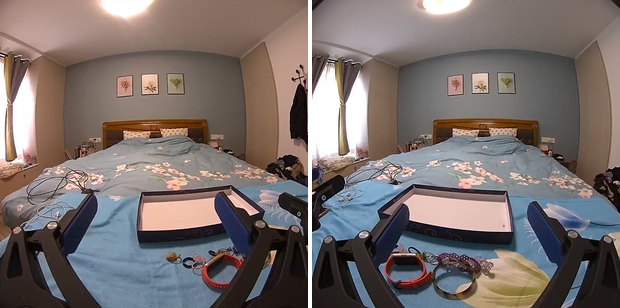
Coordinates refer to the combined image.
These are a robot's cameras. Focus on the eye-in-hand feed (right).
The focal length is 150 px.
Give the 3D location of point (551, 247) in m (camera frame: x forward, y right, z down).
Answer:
(0.060, 0.049, 0.052)

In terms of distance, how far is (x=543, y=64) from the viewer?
196.2 cm

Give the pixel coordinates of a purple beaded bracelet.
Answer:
(463, 257)

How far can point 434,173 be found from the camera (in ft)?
2.492

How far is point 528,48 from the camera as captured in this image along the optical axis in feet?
6.314

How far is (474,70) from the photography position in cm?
229.7

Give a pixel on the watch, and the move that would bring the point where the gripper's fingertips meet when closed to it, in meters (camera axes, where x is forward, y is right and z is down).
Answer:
(406, 269), offset (0.035, -0.099, 0.136)

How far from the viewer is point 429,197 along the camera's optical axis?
42.4 centimetres

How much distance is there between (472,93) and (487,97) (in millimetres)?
281

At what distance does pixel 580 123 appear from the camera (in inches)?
76.20

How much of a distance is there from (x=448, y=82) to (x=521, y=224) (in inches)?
105.21

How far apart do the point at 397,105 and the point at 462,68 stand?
1.571 m

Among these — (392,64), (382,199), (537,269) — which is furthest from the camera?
(392,64)

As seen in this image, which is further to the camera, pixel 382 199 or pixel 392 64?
pixel 392 64

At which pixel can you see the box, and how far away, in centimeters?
(457, 233), 23.8 centimeters

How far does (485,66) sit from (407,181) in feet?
7.794

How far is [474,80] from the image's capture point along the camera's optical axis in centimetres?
233.5

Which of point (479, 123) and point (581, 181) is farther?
point (479, 123)

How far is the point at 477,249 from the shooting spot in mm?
219

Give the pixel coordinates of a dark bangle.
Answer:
(455,282)

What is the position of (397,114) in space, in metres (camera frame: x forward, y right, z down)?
(2.845, -1.474, -0.871)
